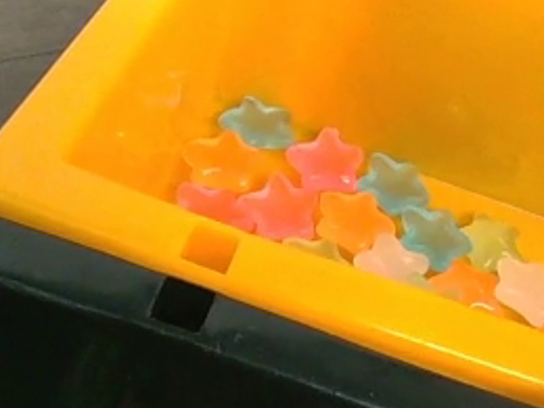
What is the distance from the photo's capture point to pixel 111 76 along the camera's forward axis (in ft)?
0.454

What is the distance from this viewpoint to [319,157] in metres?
0.231

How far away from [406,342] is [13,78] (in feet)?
0.532

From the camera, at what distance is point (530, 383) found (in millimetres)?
114

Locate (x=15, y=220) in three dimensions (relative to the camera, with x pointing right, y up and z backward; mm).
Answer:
(-34, -2, -118)

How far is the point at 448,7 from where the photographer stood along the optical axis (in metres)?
0.199

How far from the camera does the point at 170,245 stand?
118mm

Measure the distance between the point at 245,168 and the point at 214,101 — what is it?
0.021 metres

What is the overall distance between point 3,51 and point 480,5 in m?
0.135

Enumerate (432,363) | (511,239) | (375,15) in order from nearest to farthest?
(432,363) < (375,15) < (511,239)

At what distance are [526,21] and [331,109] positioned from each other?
62 mm

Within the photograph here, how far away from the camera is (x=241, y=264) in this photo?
0.387ft

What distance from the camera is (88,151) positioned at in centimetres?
13.6

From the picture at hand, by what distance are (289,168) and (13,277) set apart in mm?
124

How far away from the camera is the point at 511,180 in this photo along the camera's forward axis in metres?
0.237

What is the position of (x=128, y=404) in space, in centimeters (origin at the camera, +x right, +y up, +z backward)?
(-2.0, -2.9, -12.5)

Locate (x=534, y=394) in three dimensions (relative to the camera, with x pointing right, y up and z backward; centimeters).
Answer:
(3.8, -2.7, -11.4)

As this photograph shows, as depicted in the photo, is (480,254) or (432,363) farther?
(480,254)

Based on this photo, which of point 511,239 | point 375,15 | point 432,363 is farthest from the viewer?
point 511,239

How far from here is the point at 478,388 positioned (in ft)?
0.375

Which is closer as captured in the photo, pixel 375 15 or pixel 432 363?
pixel 432 363
